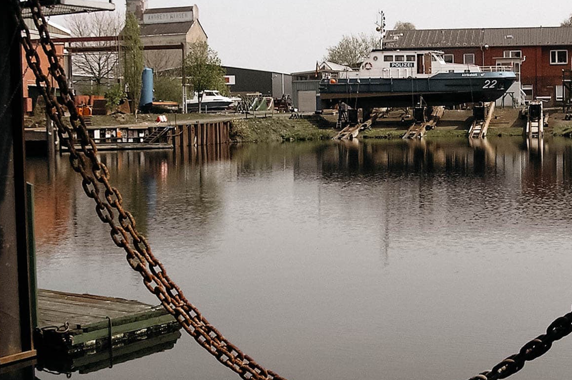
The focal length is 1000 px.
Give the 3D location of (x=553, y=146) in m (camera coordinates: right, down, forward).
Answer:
(13.76, -2.22, 51.18)

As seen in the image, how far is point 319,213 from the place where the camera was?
84.4 feet

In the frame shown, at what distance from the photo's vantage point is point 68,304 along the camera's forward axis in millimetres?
11654

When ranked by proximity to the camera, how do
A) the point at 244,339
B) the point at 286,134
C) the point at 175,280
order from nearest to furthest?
the point at 244,339, the point at 175,280, the point at 286,134

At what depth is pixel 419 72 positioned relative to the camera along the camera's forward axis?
206 ft

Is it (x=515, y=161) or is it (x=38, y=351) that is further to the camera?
(x=515, y=161)

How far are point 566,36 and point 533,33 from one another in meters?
2.46

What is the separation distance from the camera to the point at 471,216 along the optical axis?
23939 millimetres

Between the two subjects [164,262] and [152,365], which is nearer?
[152,365]

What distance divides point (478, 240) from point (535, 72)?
5558 cm

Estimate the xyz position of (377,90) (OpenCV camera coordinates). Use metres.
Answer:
(5.81, -6.31, 63.96)

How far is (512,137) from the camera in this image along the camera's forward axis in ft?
197

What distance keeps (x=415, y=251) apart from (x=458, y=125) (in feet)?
151

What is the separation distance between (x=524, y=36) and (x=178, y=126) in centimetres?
3076

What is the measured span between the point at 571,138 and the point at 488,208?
35382mm

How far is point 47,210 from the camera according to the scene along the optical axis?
26304 mm

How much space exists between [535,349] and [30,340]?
5.25 metres

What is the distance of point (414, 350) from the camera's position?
11274 mm

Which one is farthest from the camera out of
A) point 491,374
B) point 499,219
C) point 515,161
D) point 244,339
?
point 515,161

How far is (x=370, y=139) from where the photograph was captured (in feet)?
201

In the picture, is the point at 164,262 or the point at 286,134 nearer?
the point at 164,262

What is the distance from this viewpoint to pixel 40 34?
862cm

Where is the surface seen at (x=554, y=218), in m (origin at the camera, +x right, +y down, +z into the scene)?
(6.25, 0.65, 23.09)
